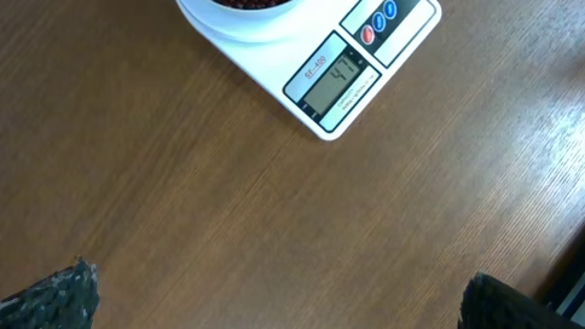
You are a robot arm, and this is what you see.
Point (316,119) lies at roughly 327 mm from the camera.
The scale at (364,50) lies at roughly 328 mm from the camera.
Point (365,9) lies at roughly 325 mm from the camera.
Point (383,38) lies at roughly 329 mm from the camera.
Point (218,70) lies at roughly 345 mm from the camera.
